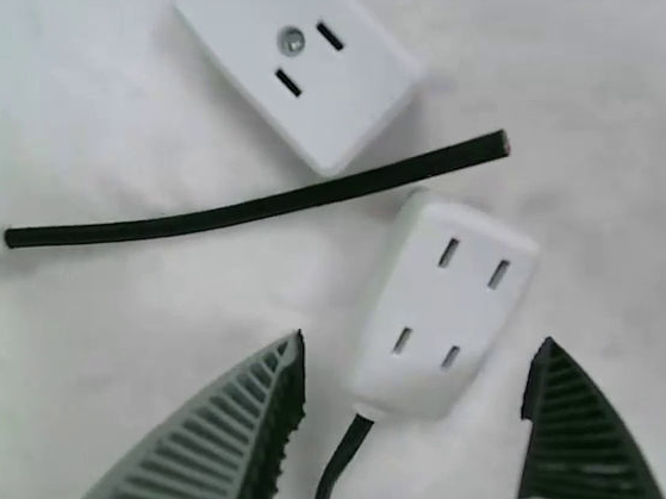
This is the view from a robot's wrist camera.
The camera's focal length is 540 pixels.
(1) What distance is the socket block seen at x=446, y=306 from the camera at?
Options: 128 mm | 243 mm
Solution: 128 mm
(2) What depth would a depth sensor at the camera report for the spot at pixel x=269, y=41?
Options: 62 mm | 108 mm
Solution: 108 mm
(3) Between the spot at pixel x=97, y=243 and the spot at pixel x=194, y=2, which is further from where the shot was taken?
Options: the spot at pixel x=97, y=243 | the spot at pixel x=194, y=2
Solution: the spot at pixel x=97, y=243
(4) Tell me the distance between the socket block seen at x=446, y=306 and the spot at pixel x=194, y=2.
Options: 151 mm | 48 mm | 267 mm | 85 mm
Solution: 85 mm
(5) How far off is the spot at pixel x=503, y=186 from whoever took this picture?
Options: 123 mm | 234 mm
Solution: 123 mm
